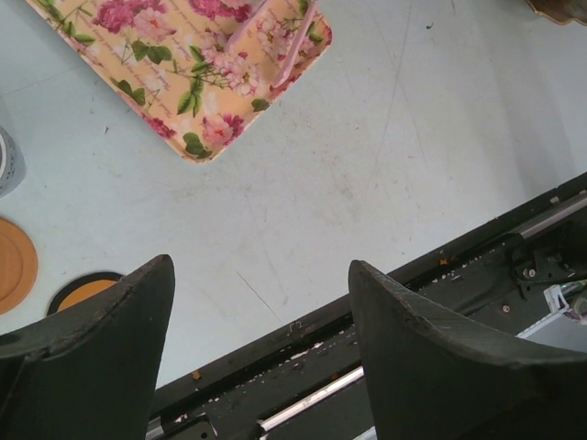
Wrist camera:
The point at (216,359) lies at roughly 39.3 cm from the camera.
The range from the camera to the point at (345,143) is 44.5 cm.
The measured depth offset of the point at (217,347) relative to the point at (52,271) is 5.6 cm.
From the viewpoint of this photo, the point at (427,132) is 48.6 cm away.
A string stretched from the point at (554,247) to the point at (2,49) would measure 65.7 cm.
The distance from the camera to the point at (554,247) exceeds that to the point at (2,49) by 21.5 cm.
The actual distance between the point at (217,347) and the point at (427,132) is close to 34.6 cm.
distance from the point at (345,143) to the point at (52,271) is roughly 32.2 cm
